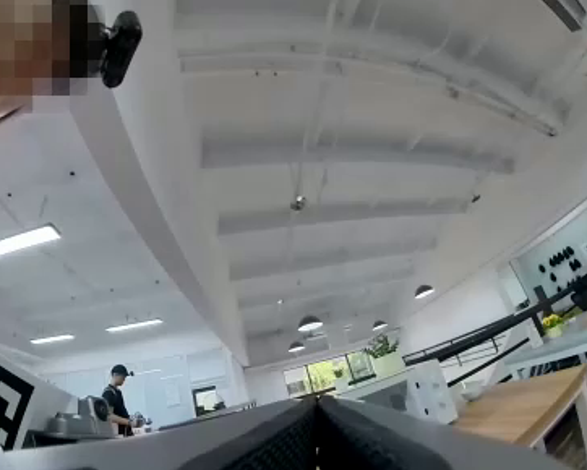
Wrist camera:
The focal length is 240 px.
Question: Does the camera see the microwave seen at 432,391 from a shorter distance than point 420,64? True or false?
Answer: True.

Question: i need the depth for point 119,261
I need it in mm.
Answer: I'd say 3244 mm.

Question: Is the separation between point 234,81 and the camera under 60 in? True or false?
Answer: False.

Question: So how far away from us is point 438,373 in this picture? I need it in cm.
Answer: Estimated at 70.4 cm.

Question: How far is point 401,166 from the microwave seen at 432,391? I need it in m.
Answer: Approximately 3.465 m.

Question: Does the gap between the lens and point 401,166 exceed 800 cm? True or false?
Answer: False.

